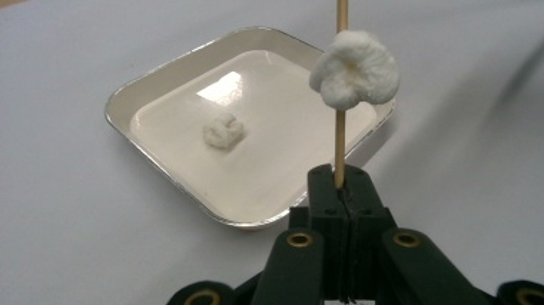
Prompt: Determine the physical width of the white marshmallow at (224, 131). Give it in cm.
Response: About 2.2 cm.

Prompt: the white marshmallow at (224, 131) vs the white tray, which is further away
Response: It would be the white tray.

